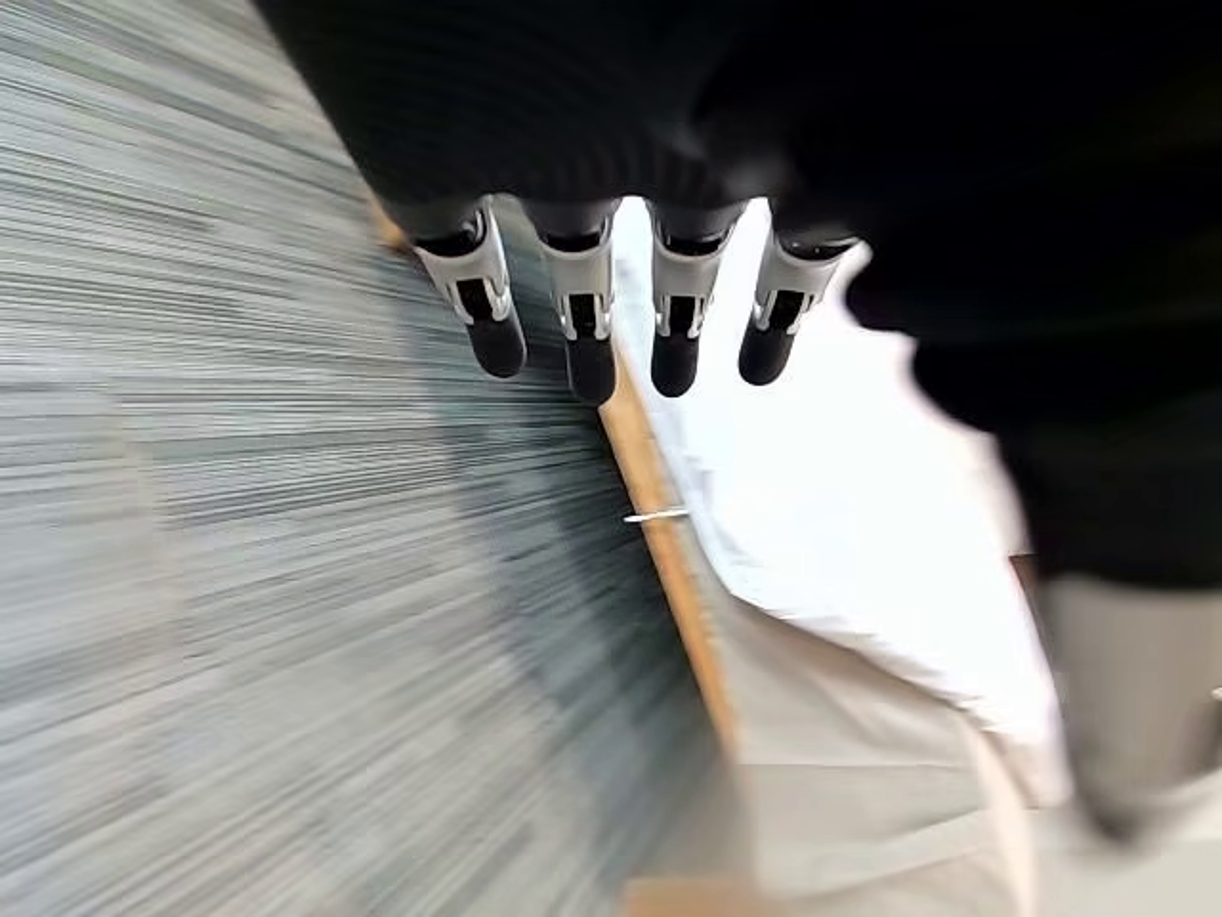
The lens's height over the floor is 57.1 cm.
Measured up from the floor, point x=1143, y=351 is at 59.4 cm.
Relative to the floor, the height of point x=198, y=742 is 0.0 cm.
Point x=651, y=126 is 55.2 cm above the floor.
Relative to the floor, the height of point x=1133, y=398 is 59.1 cm.
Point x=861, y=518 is 44.3 cm above the floor.
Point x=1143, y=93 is 58.9 cm above the floor.
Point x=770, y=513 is 37.0 cm above the floor.
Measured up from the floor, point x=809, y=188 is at 56.3 cm.
